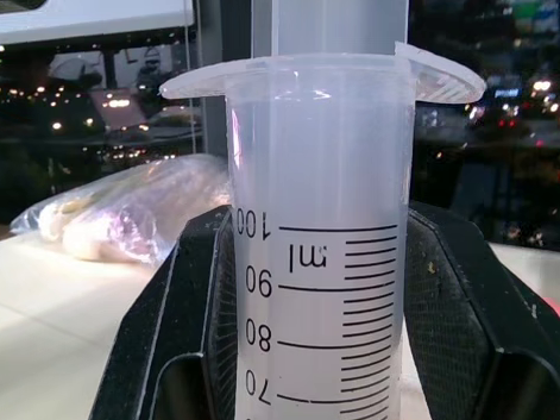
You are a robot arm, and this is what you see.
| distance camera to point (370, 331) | 3.3 inches |
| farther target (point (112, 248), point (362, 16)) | point (112, 248) |
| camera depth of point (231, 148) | 3.5 inches |
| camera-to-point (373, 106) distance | 3.1 inches |
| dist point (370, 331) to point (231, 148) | 1.6 inches |
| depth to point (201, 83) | 3.5 inches |
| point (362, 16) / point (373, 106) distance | 0.7 inches |
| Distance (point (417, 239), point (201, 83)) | 1.9 inches |
